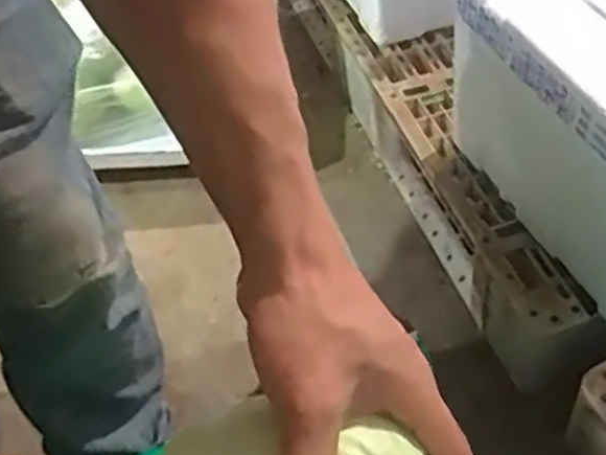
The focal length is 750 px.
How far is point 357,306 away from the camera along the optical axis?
356 millimetres

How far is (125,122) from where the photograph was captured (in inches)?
45.72

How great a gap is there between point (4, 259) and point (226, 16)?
0.306 meters

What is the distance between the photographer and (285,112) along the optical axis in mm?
352

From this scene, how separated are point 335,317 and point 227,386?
0.698 m

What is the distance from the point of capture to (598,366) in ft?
2.538

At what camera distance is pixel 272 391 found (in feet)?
1.132

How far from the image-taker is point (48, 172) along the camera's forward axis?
0.553 m

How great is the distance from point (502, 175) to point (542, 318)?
0.190 m

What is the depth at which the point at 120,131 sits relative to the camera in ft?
3.804

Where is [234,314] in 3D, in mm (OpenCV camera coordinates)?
(-88, 119, 1090)

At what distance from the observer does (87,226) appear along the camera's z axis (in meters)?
0.568

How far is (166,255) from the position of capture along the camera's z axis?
111.2 cm

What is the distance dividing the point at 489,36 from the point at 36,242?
1.671 ft

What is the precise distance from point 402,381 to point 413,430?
31 millimetres

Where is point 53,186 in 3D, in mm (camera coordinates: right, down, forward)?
(-164, -29, 554)

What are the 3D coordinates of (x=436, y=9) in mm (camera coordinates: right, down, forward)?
(210, -342, 1151)

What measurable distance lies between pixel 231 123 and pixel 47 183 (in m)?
0.244
